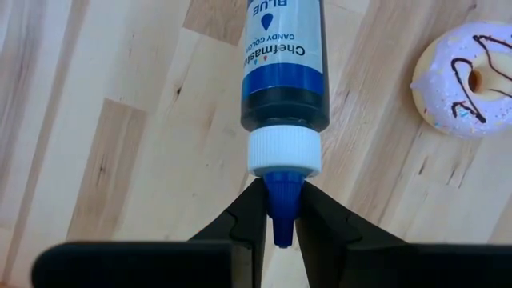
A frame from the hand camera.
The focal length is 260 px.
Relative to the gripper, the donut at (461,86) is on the right.
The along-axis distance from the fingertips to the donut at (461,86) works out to 9.0 cm.
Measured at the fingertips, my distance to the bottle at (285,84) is 4.4 cm.
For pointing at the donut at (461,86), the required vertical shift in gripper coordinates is up.
